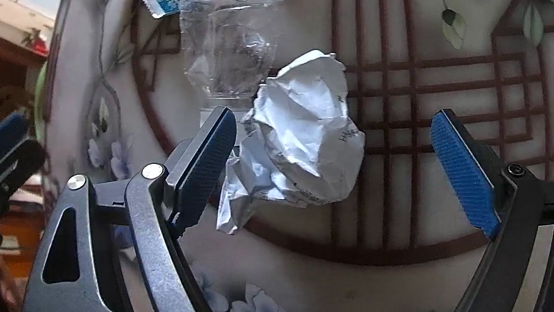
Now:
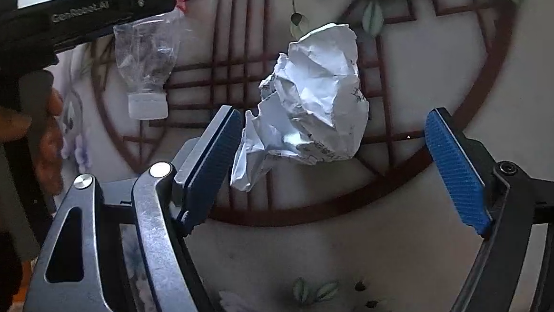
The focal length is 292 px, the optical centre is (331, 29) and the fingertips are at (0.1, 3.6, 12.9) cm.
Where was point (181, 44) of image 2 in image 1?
[280, 38]
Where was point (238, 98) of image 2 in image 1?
[375, 115]
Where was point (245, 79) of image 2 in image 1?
[386, 91]
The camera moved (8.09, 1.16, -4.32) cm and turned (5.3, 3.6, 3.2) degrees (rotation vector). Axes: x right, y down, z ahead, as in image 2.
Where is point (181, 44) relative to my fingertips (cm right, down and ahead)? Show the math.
Same point in image 1: (280, 38)
Lens distortion: too large to triangulate
Depth by eye ≈ 21.9 cm
Right of the camera ≈ -12.5 cm
Down from the camera ≈ 1.3 cm
Offset = (right, down, depth) - fingertips = (-12.5, 1.3, 21.9) - (0.1, 3.6, 12.9) = (-12.6, -2.3, 9.0) cm
Between the fingers? no
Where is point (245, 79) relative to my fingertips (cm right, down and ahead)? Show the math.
Same point in image 1: (386, 91)
Lens distortion: small
With the camera's turn undone = (386, 91) rotated by (-5.3, -3.6, -3.2) degrees = (372, 116)
Shift in x = 372 - 245 = 127 px
Pixels from centre = 372 - 331 = 41 px
Depth = (focal length · move right - pixels from centre · move ahead) / shift = (292 · 8.09 - 41 · (-4.32)) / 127 = (2362.28 - (-177.12)) / 127 = 2539.4 / 127 = 20.0 cm
Right of the camera ≈ -6.1 cm
Down from the camera ≈ 3.6 cm
Offset = (right, down, depth) - fingertips = (-6.1, 3.6, 20.0) - (0.1, 3.6, 12.9) = (-6.2, 0.0, 7.1) cm
Between the fingers? no
